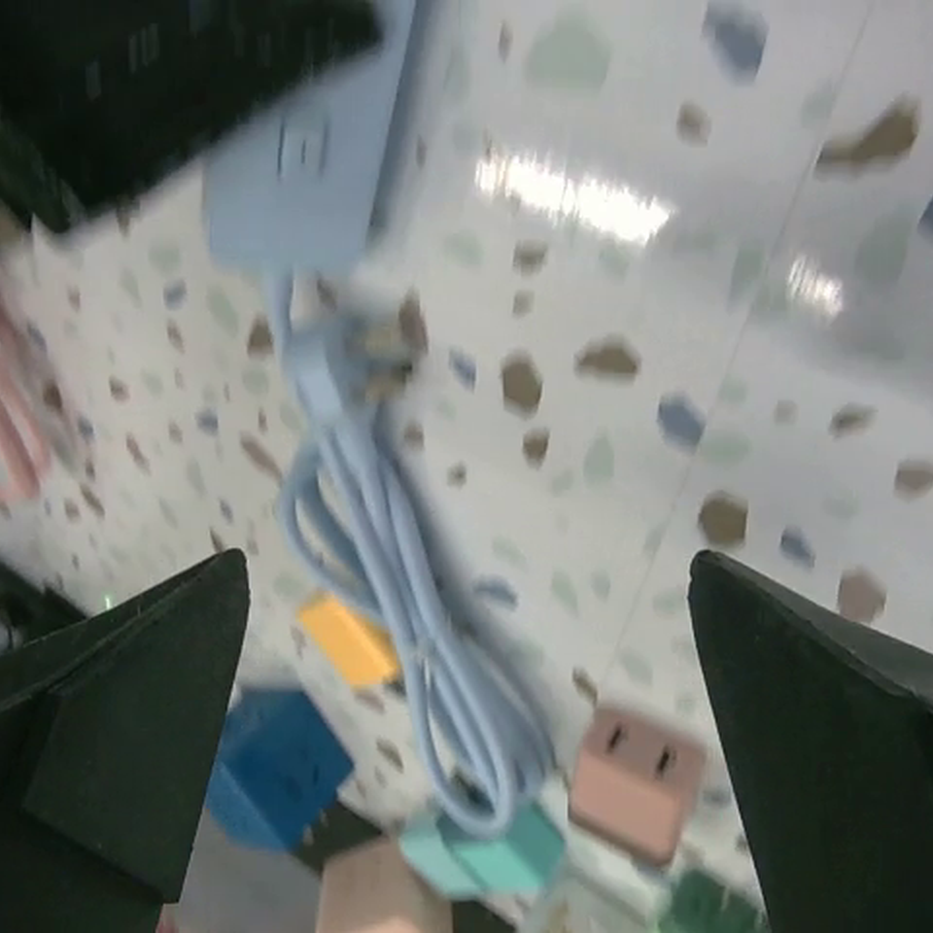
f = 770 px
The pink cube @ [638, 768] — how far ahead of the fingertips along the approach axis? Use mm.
Approximately 8 mm.
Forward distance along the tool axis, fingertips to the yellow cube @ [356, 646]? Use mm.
63 mm forward.
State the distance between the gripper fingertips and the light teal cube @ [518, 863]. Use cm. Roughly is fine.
My estimate: 24 cm.
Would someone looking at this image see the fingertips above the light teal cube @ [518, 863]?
Yes.
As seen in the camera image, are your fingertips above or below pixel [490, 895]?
The fingertips appear above pixel [490, 895] in the camera image.
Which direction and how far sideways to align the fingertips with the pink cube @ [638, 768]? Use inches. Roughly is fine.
Close to 2 in to the right.
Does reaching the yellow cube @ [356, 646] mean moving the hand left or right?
Left, no doubt.
